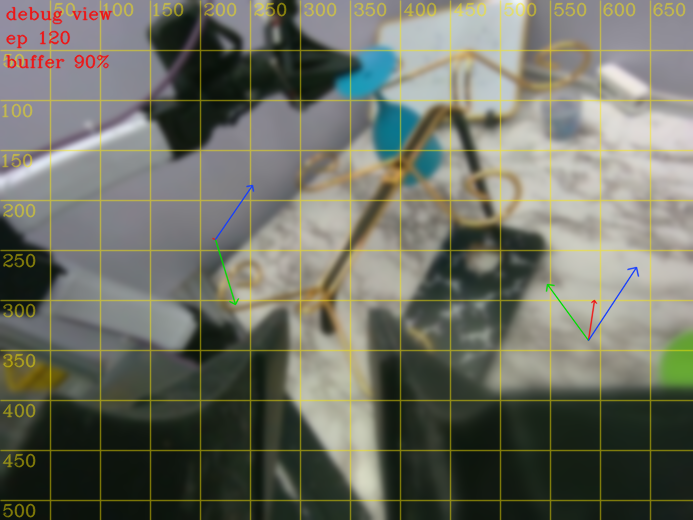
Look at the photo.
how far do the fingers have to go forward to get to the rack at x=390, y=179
22.9 cm
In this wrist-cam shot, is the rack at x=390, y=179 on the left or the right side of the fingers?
right
